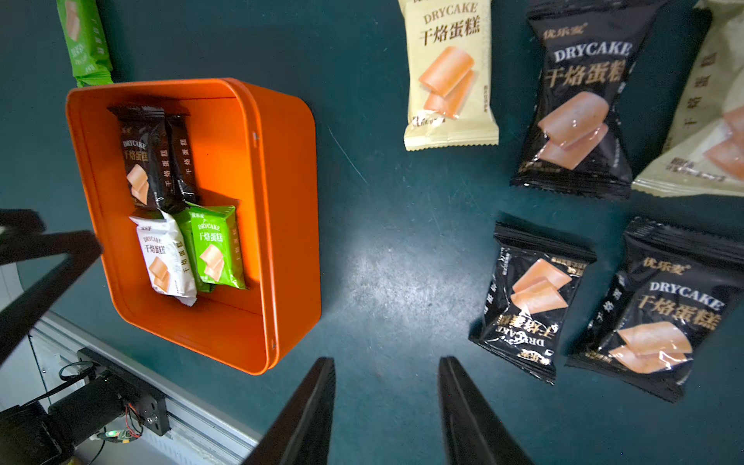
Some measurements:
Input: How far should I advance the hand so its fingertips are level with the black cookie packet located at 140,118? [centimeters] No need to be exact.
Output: 17 centimeters
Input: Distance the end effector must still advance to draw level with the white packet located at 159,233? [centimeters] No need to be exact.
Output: 14 centimeters
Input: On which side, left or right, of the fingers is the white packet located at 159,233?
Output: left
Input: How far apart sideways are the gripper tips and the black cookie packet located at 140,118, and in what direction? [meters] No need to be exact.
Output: left by 0.21 meters
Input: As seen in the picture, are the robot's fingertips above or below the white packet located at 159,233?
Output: below
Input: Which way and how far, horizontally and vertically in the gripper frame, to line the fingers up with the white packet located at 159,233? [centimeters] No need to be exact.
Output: left by 20 centimeters, down by 2 centimeters
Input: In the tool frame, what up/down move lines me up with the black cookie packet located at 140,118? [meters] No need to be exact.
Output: up by 0.07 meters
